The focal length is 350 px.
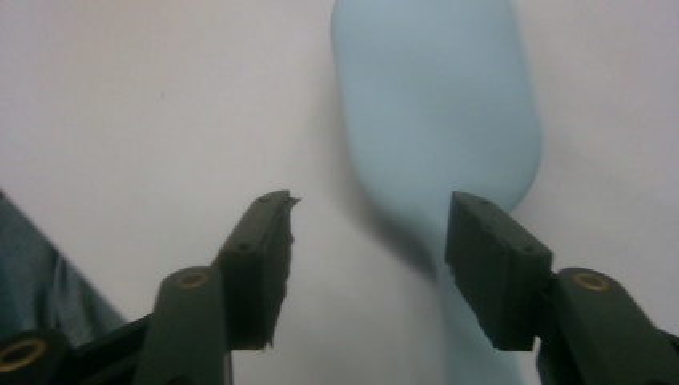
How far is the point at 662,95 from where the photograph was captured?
0.501 feet

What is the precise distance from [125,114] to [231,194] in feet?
0.257

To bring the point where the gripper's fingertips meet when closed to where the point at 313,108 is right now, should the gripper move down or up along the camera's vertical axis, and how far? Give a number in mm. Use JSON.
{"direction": "up", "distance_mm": 49}

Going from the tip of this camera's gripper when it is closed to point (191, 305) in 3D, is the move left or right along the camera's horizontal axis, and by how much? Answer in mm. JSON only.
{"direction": "left", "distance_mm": 34}

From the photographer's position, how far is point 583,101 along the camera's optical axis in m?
0.157

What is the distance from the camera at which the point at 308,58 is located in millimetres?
180

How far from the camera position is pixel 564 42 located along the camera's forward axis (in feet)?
0.532

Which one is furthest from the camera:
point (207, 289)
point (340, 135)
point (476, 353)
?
point (340, 135)

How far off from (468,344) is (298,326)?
0.249 ft

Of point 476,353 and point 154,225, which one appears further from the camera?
point 154,225

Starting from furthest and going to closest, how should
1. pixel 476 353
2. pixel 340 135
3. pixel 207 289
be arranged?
pixel 340 135 > pixel 476 353 > pixel 207 289

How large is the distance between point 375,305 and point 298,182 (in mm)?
69

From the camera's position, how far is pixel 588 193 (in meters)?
0.151

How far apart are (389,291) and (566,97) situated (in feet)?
0.394

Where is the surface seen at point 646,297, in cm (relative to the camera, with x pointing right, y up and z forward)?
(12.6, -4.3, 14.2)

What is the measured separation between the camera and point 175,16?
7.71 inches

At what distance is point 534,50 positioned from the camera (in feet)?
0.538

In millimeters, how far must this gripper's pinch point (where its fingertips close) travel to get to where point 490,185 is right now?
55

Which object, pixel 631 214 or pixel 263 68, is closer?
pixel 631 214

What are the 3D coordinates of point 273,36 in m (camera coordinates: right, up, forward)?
(-0.035, 0.083, 0.185)

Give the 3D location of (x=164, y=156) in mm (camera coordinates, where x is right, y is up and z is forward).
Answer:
(-92, 19, 184)

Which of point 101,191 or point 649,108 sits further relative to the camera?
point 101,191

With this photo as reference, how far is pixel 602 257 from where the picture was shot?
0.147 meters

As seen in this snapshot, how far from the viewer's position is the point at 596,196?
151 millimetres

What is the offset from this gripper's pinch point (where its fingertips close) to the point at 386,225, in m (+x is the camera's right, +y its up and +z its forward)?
(0.013, -0.009, 0.050)

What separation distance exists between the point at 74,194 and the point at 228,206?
0.089 m
